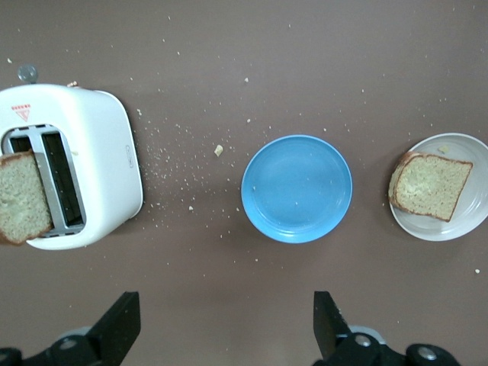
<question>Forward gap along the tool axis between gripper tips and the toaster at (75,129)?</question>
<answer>218 mm</answer>
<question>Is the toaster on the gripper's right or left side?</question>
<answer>left</answer>
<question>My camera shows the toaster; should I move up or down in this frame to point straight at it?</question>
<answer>up</answer>
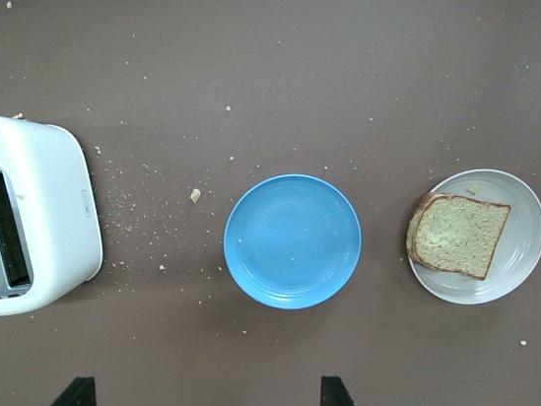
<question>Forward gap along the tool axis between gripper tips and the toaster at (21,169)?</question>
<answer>248 mm</answer>
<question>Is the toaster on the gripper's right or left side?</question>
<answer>left</answer>
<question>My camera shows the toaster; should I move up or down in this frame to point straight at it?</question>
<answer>up</answer>
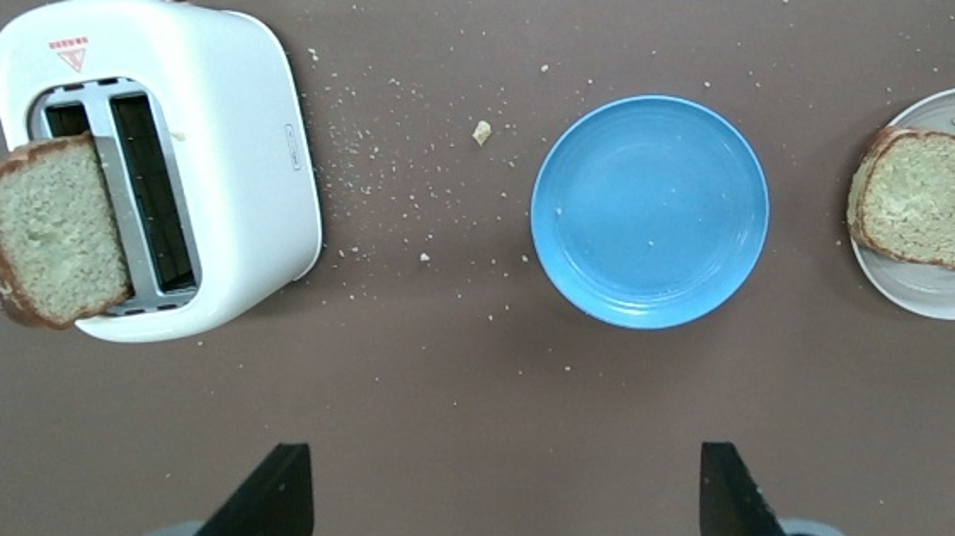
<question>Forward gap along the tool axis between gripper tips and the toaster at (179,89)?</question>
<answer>248 mm</answer>
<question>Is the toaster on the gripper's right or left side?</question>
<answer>left</answer>
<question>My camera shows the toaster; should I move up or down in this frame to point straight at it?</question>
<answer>up</answer>
